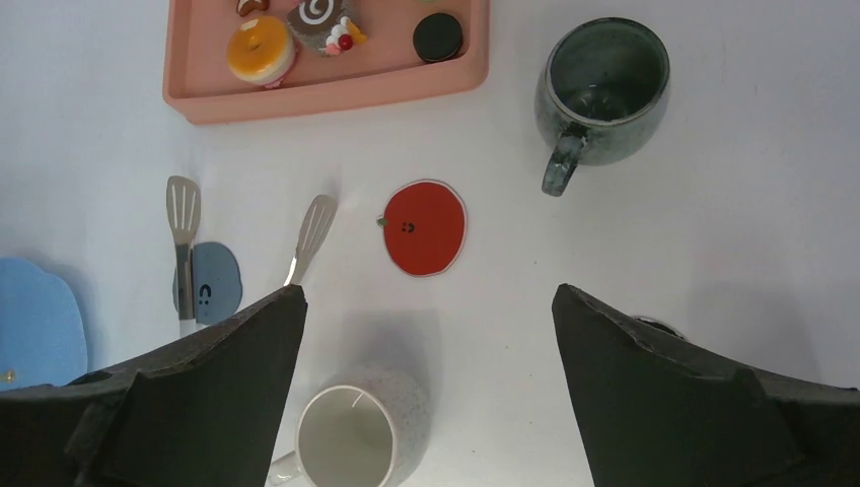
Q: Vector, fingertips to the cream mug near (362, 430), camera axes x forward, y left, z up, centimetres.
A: 22.6, 6.0, -14.4
